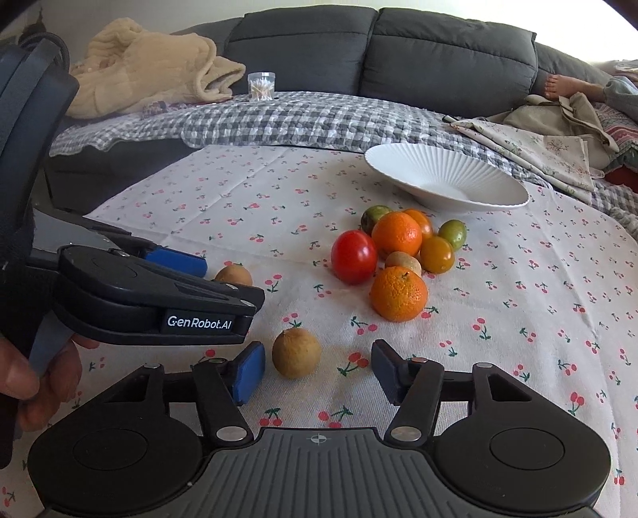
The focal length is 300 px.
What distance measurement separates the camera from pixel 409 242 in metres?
0.221

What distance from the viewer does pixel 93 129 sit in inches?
29.75

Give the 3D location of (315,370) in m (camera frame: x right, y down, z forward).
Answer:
(-0.002, 0.053, 0.159)

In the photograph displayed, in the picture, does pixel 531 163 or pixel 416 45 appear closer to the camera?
pixel 531 163

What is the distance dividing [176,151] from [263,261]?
1.674 ft

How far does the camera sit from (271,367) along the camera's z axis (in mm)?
159

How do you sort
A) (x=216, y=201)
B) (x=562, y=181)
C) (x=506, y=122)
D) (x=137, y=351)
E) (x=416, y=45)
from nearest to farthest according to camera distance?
(x=137, y=351), (x=216, y=201), (x=562, y=181), (x=506, y=122), (x=416, y=45)

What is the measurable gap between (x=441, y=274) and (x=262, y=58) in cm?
110.7

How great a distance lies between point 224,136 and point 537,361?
60.9 centimetres

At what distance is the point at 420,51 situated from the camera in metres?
0.734

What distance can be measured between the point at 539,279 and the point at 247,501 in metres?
0.292

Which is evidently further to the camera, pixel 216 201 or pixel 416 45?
pixel 416 45

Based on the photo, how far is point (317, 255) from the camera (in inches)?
9.59

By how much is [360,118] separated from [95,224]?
47.7cm

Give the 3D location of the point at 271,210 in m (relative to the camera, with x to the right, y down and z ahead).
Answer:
(-0.053, -0.071, 0.315)

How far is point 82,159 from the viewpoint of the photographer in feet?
2.354

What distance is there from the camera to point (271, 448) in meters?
0.053

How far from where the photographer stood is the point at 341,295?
208 mm

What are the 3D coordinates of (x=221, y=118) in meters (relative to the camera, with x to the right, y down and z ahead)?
(-0.207, -0.329, 0.538)

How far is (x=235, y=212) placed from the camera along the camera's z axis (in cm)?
31.0

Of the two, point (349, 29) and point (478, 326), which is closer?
point (478, 326)

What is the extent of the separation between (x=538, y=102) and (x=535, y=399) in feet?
3.009

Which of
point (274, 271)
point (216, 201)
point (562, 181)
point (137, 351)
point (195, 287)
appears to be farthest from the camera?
point (562, 181)
